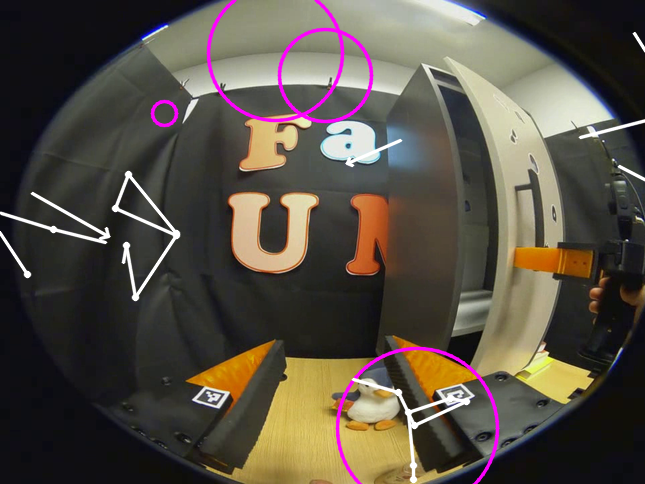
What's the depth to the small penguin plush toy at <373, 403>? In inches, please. 13.0 inches
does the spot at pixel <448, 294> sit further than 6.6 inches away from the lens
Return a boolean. true
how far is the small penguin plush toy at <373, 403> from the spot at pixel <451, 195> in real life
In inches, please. 19.2 inches
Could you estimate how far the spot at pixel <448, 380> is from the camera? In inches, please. 2.9 inches
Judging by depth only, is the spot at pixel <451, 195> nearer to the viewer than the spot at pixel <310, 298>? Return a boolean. true
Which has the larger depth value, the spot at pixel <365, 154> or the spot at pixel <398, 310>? the spot at pixel <365, 154>
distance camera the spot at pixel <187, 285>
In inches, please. 26.5 inches
